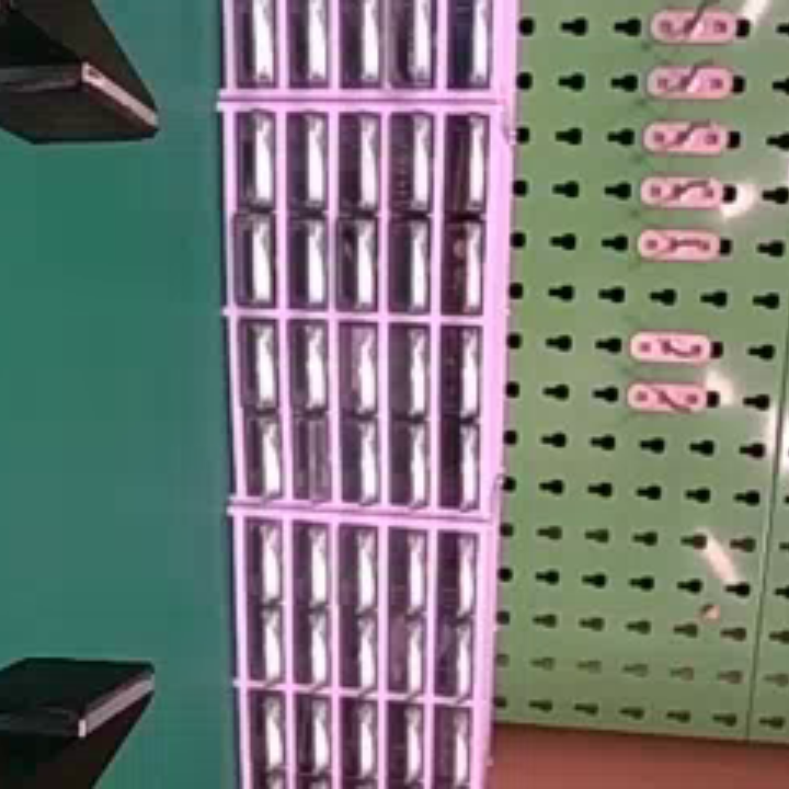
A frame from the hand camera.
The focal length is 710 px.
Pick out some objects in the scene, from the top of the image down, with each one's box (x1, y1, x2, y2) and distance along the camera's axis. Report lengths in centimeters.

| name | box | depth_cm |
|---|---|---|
| pink storage rack | [220, 0, 516, 789] | 54.3 |
| pink pegboard hook | [648, 62, 733, 102] | 66.1 |
| pink pegboard hook | [644, 122, 733, 158] | 66.7 |
| pink pegboard hook | [641, 178, 723, 210] | 67.9 |
| pink pegboard hook | [638, 230, 720, 263] | 68.7 |
| pink pegboard hook | [628, 332, 713, 365] | 70.1 |
| pink pegboard hook | [628, 381, 710, 414] | 70.9 |

